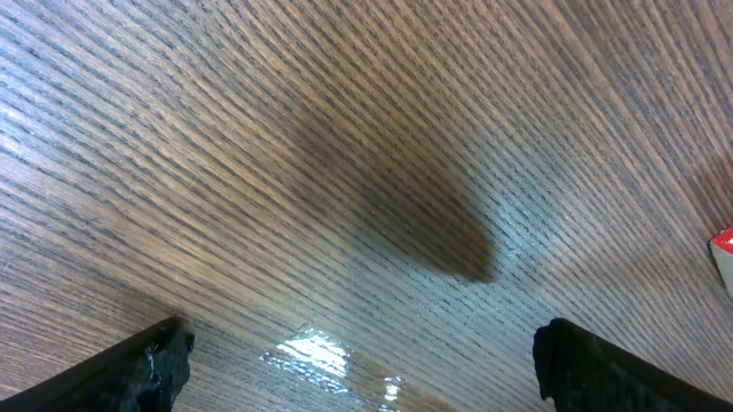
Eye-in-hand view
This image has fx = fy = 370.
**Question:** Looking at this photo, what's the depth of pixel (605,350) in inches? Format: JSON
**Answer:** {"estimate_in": 2.9}

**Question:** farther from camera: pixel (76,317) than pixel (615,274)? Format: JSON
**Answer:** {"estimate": false}

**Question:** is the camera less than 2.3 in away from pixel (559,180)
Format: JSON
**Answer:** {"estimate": false}

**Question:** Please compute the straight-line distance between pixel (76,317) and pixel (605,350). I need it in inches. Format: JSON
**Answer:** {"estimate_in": 4.7}

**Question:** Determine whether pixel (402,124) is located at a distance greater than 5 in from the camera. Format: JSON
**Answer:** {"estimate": false}

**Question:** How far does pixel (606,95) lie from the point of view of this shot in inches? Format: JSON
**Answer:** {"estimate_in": 3.5}

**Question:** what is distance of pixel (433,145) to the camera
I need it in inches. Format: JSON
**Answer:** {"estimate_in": 3.4}

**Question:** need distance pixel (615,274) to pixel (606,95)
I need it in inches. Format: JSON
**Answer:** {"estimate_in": 2.3}

